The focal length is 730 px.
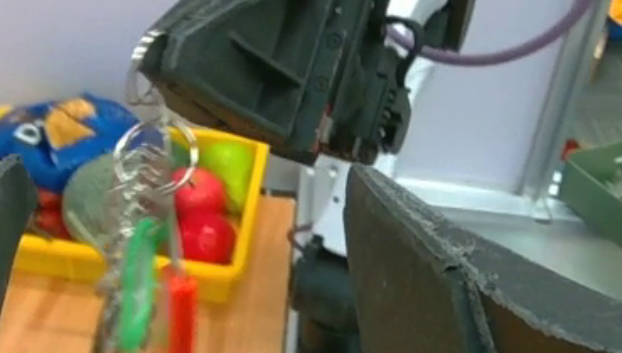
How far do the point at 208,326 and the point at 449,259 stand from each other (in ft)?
2.291

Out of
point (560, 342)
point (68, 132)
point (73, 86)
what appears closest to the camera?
point (560, 342)

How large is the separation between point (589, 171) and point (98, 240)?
0.630 metres

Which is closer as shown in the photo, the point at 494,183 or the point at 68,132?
the point at 68,132

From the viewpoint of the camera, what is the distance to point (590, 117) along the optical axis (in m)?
2.782

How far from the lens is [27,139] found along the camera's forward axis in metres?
0.812

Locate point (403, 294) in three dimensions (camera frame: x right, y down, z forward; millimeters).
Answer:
(13, 17, 115)

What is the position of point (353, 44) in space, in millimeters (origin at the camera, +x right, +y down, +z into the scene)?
(16, -53, 295)

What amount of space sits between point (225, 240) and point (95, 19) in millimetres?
330

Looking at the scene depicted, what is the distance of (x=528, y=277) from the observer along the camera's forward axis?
0.338 ft

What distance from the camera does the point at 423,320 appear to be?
106 millimetres

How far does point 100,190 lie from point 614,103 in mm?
2514

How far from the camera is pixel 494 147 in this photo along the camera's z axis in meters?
0.974

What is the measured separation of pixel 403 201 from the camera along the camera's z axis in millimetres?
130

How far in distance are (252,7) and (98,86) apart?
0.738 meters

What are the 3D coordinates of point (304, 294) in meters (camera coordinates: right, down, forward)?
(-0.009, 0.102, 0.664)

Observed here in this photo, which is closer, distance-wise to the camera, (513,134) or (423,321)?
(423,321)

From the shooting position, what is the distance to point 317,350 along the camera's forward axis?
0.728 metres

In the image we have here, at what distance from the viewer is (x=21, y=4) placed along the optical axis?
871 millimetres

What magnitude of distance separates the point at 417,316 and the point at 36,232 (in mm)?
738

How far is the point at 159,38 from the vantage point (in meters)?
0.216

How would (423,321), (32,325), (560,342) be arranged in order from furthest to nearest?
(32,325) → (423,321) → (560,342)
